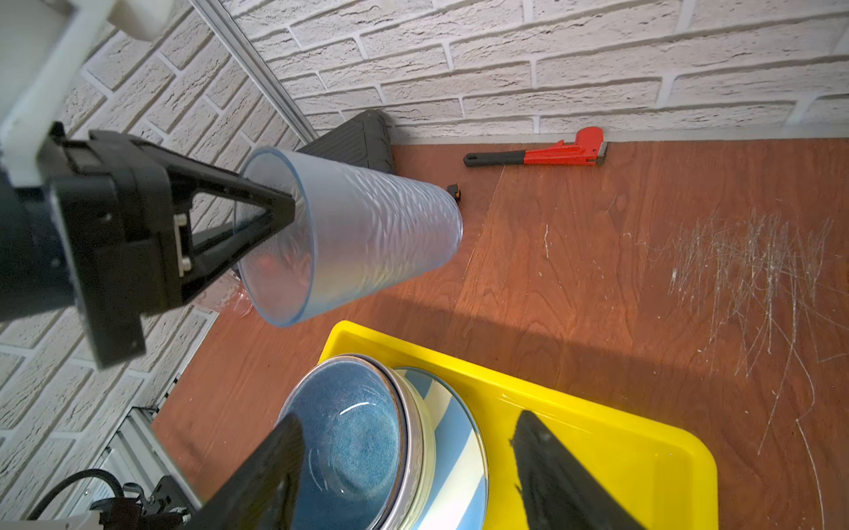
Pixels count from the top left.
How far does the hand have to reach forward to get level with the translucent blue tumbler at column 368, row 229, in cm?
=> 8.1 cm
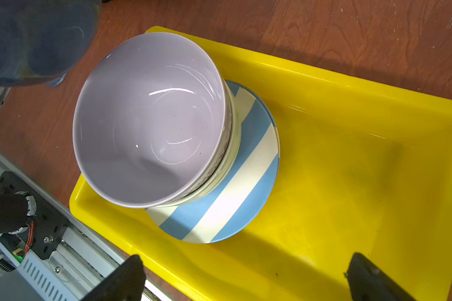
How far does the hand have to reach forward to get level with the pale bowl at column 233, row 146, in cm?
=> 12.2 cm
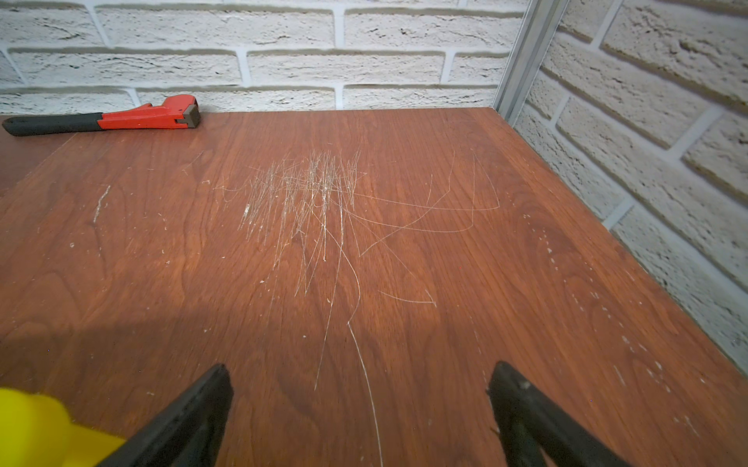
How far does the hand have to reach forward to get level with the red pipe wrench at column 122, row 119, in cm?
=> 30.0 cm
